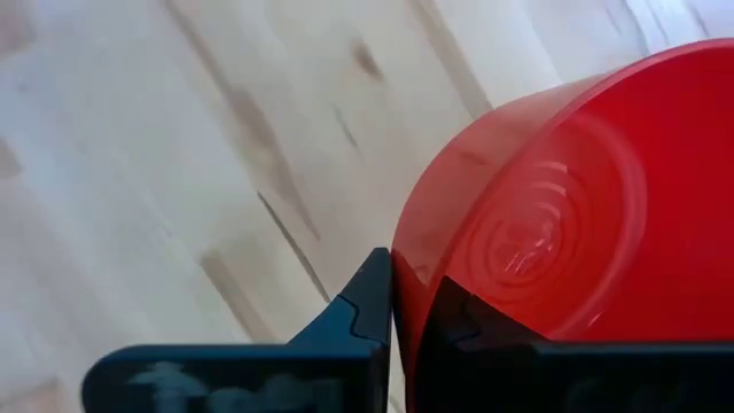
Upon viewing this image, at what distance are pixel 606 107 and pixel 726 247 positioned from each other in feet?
0.203

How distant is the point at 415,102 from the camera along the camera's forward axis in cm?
20.1

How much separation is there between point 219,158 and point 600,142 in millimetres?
167

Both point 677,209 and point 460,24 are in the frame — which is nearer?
point 677,209

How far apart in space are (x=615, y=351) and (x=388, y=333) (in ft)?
0.113

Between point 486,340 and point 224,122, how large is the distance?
17.1 centimetres

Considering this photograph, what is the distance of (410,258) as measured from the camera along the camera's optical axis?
0.289 ft

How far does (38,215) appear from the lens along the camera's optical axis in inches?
7.15

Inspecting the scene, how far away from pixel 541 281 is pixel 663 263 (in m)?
0.042

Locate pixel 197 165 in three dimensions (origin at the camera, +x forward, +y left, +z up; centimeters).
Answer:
(18.9, 8.5, 2.0)

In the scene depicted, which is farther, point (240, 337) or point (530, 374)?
point (240, 337)

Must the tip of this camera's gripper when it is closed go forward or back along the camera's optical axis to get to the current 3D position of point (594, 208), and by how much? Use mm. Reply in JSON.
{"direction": "forward", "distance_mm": 23}

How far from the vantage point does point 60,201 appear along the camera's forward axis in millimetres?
182

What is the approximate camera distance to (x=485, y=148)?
8.4 cm

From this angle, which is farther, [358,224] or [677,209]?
[358,224]

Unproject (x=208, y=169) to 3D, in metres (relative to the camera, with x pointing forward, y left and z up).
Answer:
(0.190, 0.080, 0.018)

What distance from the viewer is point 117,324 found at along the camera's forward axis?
0.614ft

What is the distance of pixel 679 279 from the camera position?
12.8cm

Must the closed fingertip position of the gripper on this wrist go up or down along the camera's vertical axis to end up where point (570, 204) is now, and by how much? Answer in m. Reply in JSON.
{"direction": "up", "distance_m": 0.019}

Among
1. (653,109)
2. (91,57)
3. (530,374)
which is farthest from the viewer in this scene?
(91,57)

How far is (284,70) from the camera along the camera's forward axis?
0.193 meters

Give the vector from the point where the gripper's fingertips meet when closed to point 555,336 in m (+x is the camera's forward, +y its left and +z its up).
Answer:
(0.029, -0.060, -0.030)

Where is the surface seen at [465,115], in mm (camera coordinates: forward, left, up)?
(204, -55, 49)

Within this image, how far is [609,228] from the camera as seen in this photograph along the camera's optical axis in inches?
5.30

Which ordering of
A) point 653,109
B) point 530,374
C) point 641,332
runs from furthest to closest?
point 641,332
point 653,109
point 530,374

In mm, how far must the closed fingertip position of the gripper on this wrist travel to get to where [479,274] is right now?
37

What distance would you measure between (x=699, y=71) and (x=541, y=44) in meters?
0.130
